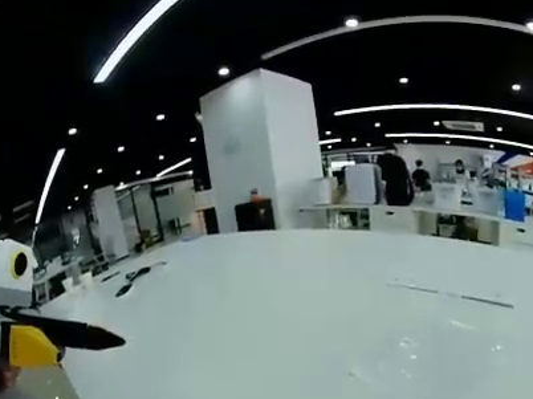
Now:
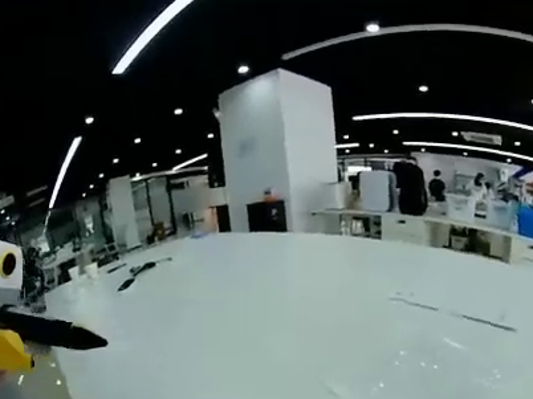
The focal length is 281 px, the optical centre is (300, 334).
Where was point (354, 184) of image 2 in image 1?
[340, 179]
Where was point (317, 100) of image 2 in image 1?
[298, 97]
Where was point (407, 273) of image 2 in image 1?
[402, 261]
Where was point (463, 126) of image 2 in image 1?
[444, 115]
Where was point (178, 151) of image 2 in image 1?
[161, 157]
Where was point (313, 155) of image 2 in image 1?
[297, 153]
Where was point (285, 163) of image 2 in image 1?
[270, 162]
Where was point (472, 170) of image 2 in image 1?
[455, 158]
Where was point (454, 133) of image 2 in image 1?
[435, 122]
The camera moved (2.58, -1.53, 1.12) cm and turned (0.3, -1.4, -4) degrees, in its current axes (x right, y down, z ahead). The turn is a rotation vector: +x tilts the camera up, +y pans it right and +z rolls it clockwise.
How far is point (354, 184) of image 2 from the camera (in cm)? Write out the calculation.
Same point in image 1: (340, 179)
Lens distortion: too large to triangulate
Depth ~ 266.3 cm
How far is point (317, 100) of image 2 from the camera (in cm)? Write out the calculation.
Same point in image 1: (298, 97)
Lens distortion: too large to triangulate
Depth ~ 248.4 cm
